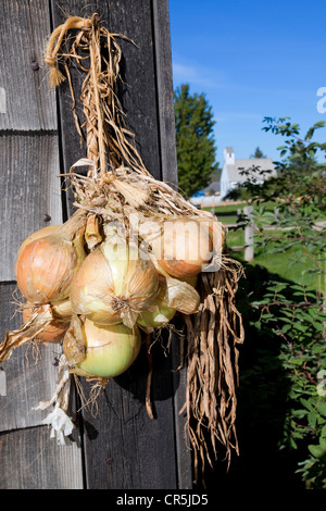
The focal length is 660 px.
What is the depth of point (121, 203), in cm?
78.5
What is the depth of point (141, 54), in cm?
83.6
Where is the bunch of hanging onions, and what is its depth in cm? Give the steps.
Position in the image: (111, 286)
Opposite edges: (24, 314), (220, 249)
Size in pixels = √((220 − 24)² + (314 − 249)²) = 206 px
True size ≈ 23.9 cm
Distance from the camera = focal length × true size ÷ size in pixels = 660 × 23.9 ÷ 206 = 76.6 cm
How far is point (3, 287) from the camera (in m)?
0.833
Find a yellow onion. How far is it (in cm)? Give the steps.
Position in the image: (51, 262)
Opposite edges: (26, 299), (80, 215)
Size in pixels = √((80 − 26)² + (299 − 215)²) = 100 px
True size ≈ 11.5 cm
Distance from the camera = focal length × true size ÷ size in pixels = 660 × 11.5 ÷ 100 = 75.9 cm
